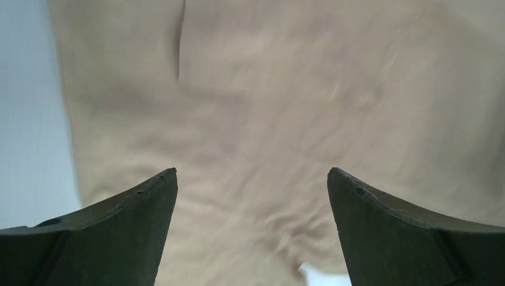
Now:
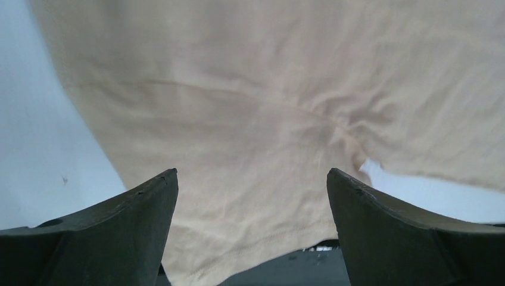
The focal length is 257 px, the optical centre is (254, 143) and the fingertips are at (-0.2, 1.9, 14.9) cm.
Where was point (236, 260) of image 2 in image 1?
out of view
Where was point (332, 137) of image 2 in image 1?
[278, 245]
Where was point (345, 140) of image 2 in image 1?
[288, 247]
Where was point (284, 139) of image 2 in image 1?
[241, 245]
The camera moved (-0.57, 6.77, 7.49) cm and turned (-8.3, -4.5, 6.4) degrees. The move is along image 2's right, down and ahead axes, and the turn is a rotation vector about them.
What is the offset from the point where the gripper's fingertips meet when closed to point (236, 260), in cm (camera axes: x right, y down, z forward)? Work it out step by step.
In image 1: out of view, so can't triangulate
Estimated depth ≈ 23.3 cm
Right of the camera = (x - centre x) · depth / focal length = (236 - 254) · 23.3 / 257 = -1.6 cm
Down from the camera = (y - centre y) · depth / focal length = (260 - 143) · 23.3 / 257 = 10.6 cm
Offset = (right, down, depth) - fingertips = (-1.6, 10.6, 23.3) - (-0.2, 1.9, 14.9) = (-1.4, 8.7, 8.4) cm
If I closed now, would that point be between the fingertips? no
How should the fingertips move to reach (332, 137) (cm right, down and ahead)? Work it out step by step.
In image 1: (278, 245)
Lens distortion: small
Corrected for the turn = (278, 245) rotated by (8.3, 4.5, -6.4) degrees = (306, 201)
Shift in y = 201 - 137 = 64 px
Pixels from centre = 201 - 143 = 58 px
Depth = (focal length · move down - pixels from centre · move ahead) / shift = (257 · 6.77 - 58 · 7.49) / 64 = (1739.89 - 434.42) / 64 = 1305.47 / 64 = 20.4 cm
Right of the camera = (x - centre x) · depth / focal length = (332 - 254) · 20.4 / 257 = 6.2 cm
Down from the camera = (y - centre y) · depth / focal length = (137 - 143) · 20.4 / 257 = -0.5 cm
Offset = (right, down, depth) - fingertips = (6.2, -0.5, 20.4) - (-0.2, 1.9, 14.9) = (6.4, -2.4, 5.5) cm
If I closed now, would that point be between the fingertips? no
